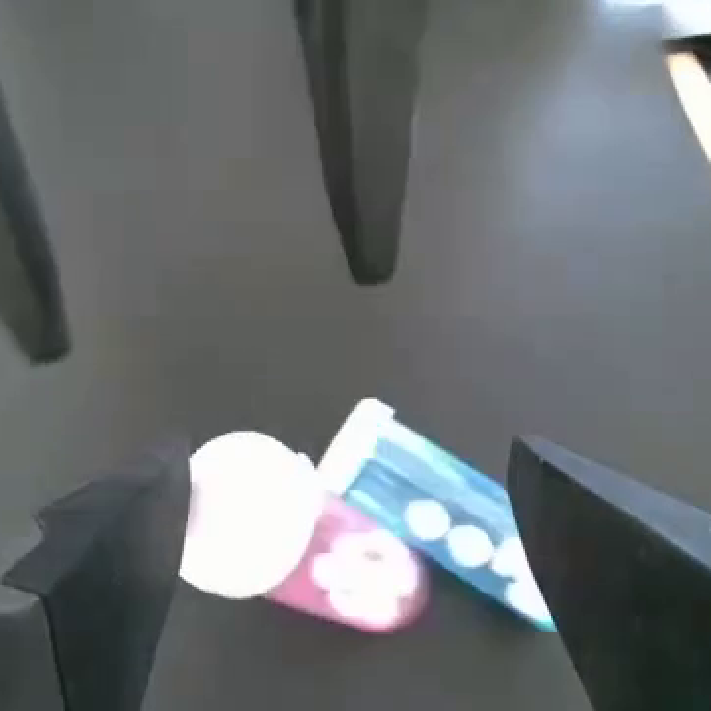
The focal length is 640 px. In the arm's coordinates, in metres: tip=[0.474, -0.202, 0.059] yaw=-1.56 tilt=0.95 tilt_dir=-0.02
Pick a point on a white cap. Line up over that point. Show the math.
White cap: at (346, 467)
Spot straight below the gripper: (318, 574)
Offset right in the image ≈ 0.005 m
Offset up in the image ≈ 0.019 m
Image right, in the arm's axes = (cos(yaw), sin(yaw)) = (cos(-1.56), sin(-1.56)) = (0.011, -1.000)
Image up, in the arm's axes = (-sin(yaw), cos(yaw)) = (1.000, 0.011)
Move = offset right × image right + offset up × image up = 0.005 × (0.011, -1.000) + 0.019 × (1.000, 0.011) = (0.019, -0.005) m
New position = tip + move = (0.474, -0.202) + (0.019, -0.005) = (0.493, -0.207) m
Distance to move = √(0.019² + (-0.005)²) = 0.01965 m
Lined up before moving (within 0.02 m)? 0.01965 < 0.02, so yes
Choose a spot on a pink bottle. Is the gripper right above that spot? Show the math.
Pink bottle: at (239, 565)
Spot straight below the gripper: (318, 574)
Offset right in the image ≈ -0.017 m
Offset up in the image ≈ -0.016 m
Image right, in the arm's axes = (cos(yaw), sin(yaw)) = (cos(-1.56), sin(-1.56)) = (0.011, -1.000)
Image up, in the arm's axes = (-sin(yaw), cos(yaw)) = (1.000, 0.011)
Move = offset right × image right + offset up × image up = -0.017 × (0.011, -1.000) + (-0.016) × (1.000, 0.011) = (-0.016, 0.017) m
New position = tip + move = (0.474, -0.202) + (-0.016, 0.017) = (0.458, -0.185) m
Distance to move = √((-0.016)² + 0.017²) = 0.023 m
Lined up (within 0.02 m)? 0.023 ≥ 0.02, so no
